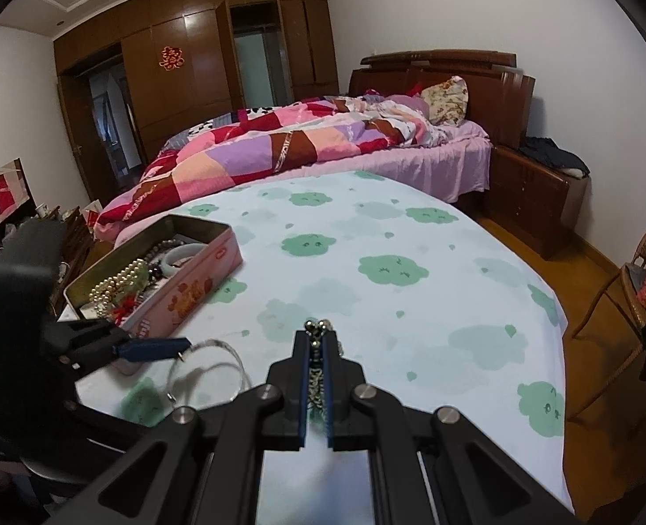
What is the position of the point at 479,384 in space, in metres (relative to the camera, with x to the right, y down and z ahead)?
(0.109, 0.083, 0.151)

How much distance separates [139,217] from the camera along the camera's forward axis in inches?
32.22

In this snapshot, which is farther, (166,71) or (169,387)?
(166,71)

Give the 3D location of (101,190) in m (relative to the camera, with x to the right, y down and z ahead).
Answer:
(-2.918, -0.992, 2.592)

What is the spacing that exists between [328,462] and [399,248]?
224 millimetres

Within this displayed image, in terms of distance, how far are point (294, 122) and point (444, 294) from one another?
1.225 metres

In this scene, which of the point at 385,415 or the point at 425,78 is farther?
the point at 425,78

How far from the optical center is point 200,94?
2.511m

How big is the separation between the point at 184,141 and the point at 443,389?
72.75 inches

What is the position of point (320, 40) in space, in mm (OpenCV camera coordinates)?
(9, -2859, 2616)

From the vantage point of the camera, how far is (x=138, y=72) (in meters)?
1.971

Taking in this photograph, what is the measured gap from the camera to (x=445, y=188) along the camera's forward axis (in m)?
1.214

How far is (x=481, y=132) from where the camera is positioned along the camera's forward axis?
50.11 inches

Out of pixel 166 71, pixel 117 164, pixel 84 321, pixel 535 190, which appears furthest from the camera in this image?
pixel 117 164

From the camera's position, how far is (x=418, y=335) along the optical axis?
0.199m

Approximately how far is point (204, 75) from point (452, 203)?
3.000 meters

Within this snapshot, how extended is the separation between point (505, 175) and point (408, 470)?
159.7 cm

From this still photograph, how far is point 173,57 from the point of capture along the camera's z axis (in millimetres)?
2084

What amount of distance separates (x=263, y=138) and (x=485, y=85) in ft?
4.473

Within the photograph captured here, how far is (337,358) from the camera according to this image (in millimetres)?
96

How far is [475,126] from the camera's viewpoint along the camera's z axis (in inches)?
50.45

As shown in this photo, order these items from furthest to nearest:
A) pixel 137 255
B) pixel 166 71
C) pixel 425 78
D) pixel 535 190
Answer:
pixel 166 71 > pixel 425 78 > pixel 535 190 > pixel 137 255
